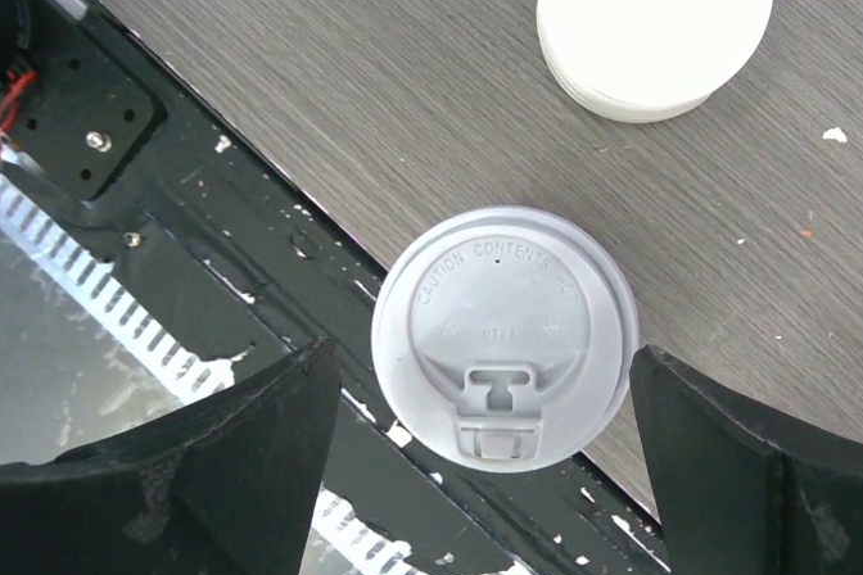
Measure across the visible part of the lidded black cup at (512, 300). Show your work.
Actual span ≈ 8.7 cm
Opposite edges: (473, 469), (534, 208)
Apparent span = √((534 - 473)² + (469 - 208)²) = 268 px
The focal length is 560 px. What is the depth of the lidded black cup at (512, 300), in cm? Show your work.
Distance = focal length · actual span / apparent span = 560 · 8.7 / 268 = 18.2 cm
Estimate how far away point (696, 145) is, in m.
0.262
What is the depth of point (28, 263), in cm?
30.7
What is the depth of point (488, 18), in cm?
26.8
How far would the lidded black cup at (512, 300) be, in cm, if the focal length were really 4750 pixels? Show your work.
Distance = focal length · actual span / apparent span = 4750 · 8.7 / 268 = 154.2 cm
